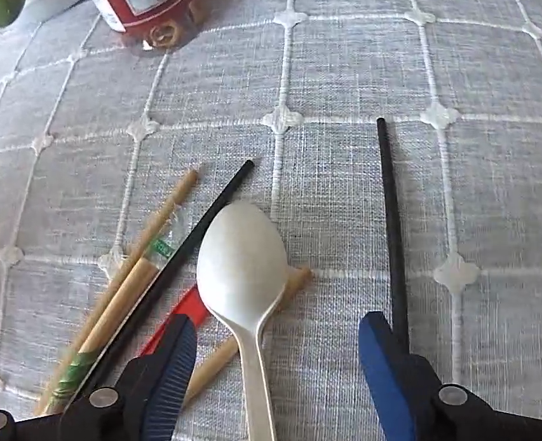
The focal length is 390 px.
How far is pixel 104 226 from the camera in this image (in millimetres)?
171

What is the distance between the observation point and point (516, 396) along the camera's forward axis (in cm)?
11.1

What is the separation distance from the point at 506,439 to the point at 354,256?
0.09 m

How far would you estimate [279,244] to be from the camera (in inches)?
5.77

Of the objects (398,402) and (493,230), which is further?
(493,230)

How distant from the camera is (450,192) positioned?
0.14 meters

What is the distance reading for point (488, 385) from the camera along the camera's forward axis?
0.12 metres

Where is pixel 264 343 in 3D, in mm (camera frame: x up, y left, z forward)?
(-45, 3, 139)

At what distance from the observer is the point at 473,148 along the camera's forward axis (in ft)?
0.49

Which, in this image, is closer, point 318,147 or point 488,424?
point 488,424

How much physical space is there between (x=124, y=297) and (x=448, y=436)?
13.1 centimetres

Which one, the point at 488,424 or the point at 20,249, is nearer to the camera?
the point at 488,424

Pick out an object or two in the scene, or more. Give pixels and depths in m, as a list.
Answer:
- white spoon [242,277]: 0.137 m
- black chopstick [395,233]: 0.141 m

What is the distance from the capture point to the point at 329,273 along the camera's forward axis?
0.14 metres

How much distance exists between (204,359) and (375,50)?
16.2 cm

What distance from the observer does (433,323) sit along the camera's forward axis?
0.13 metres

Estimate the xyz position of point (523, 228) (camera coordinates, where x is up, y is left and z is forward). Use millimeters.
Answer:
(-3, -100, 133)

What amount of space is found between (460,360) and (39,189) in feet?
0.71
